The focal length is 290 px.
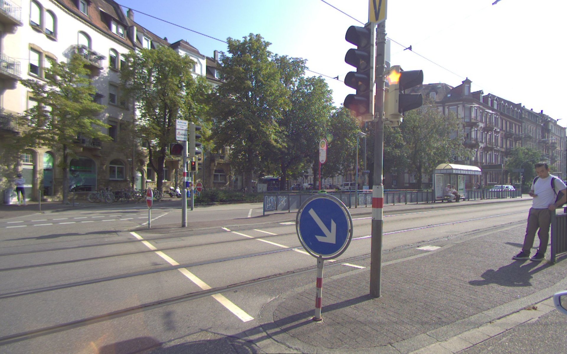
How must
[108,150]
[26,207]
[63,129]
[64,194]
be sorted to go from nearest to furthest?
1. [26,207]
2. [63,129]
3. [64,194]
4. [108,150]

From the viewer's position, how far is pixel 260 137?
2196 cm

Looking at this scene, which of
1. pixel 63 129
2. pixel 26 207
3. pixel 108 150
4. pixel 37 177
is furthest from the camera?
pixel 108 150

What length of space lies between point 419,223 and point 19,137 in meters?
22.4

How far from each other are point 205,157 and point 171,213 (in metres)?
27.8

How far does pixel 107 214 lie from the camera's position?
13.4 meters

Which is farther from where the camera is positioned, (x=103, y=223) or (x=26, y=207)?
(x=26, y=207)

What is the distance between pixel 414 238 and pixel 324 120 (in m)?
19.0

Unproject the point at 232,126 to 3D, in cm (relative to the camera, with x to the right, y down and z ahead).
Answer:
(-427, -410, 2348)

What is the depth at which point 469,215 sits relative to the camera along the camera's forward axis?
1301 centimetres

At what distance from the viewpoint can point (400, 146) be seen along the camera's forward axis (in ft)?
105

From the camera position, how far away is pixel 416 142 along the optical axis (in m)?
39.2

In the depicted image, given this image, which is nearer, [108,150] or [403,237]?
[403,237]

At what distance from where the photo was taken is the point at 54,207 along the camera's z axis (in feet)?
52.4

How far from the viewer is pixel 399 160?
33.2m

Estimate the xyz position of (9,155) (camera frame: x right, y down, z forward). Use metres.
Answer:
(-18.24, -1.52, 19.23)

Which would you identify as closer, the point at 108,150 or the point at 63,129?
the point at 63,129

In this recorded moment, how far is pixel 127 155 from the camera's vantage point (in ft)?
88.1

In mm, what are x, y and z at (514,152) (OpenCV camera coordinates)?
(44486, -4990, 56436)

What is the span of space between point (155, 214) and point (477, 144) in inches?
2292

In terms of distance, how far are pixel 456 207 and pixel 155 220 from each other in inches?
650

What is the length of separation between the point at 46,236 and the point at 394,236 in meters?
9.09

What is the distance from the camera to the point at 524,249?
5.49 meters
